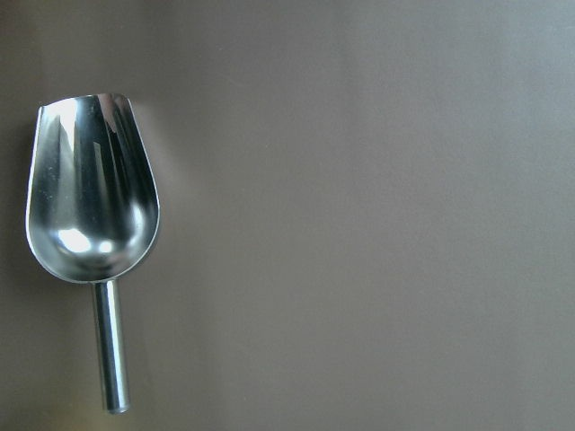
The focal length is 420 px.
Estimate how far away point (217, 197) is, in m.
0.342
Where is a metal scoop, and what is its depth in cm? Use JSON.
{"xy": [90, 207], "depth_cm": 31.8}
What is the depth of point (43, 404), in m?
0.351
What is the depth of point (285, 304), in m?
0.352
